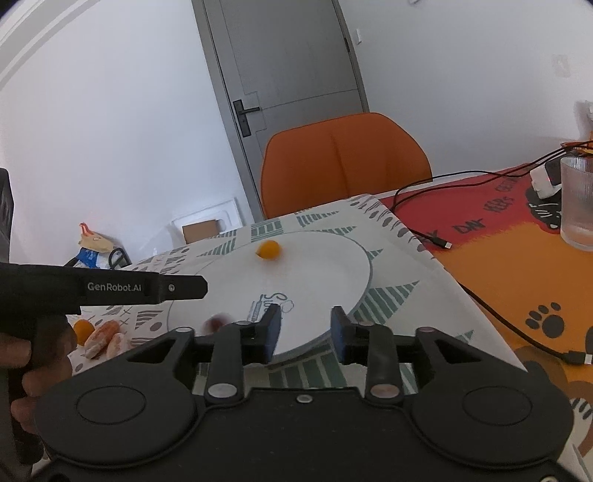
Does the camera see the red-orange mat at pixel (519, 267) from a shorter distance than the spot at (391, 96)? Yes.
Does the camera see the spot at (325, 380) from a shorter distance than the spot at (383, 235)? Yes.
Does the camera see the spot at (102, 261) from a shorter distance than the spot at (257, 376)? No.
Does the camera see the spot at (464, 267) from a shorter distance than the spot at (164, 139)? Yes.
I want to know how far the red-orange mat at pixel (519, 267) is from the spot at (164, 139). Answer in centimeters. 181.9
